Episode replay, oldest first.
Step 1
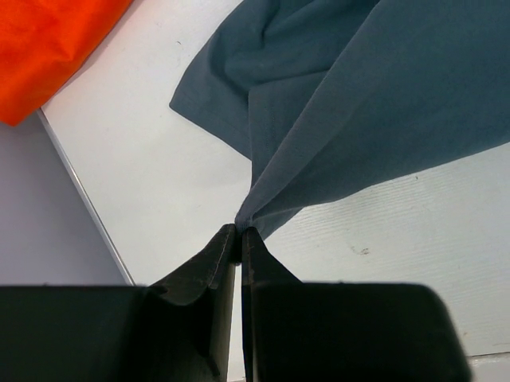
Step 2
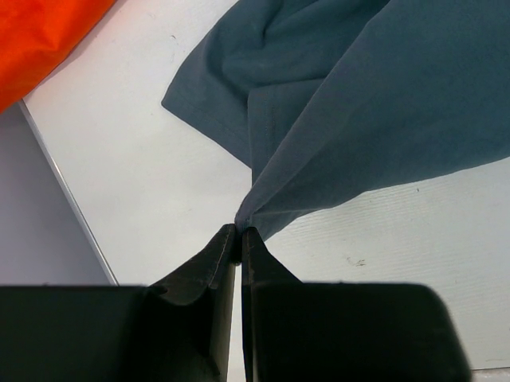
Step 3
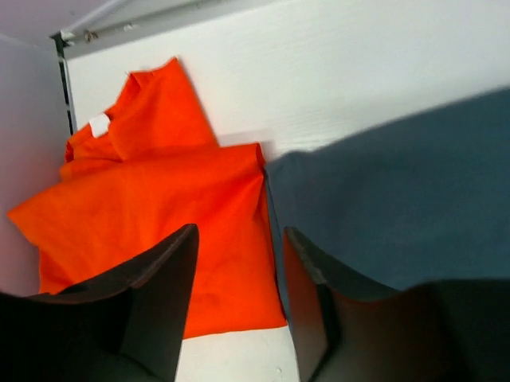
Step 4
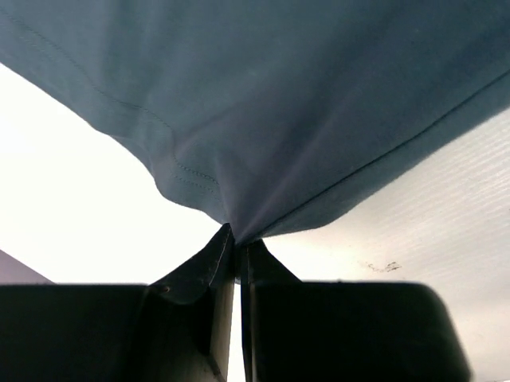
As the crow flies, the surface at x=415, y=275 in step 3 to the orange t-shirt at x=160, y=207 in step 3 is 202mm.
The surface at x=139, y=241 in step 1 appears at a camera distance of 383mm.
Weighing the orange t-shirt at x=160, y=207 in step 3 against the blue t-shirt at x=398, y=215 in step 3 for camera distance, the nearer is the blue t-shirt.
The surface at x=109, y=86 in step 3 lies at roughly 297mm from the camera.
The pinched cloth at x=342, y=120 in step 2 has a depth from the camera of 239mm.
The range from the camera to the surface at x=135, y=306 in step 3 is 74mm.
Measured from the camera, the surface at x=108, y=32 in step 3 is 291mm away.
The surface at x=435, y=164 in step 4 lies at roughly 137mm from the camera.
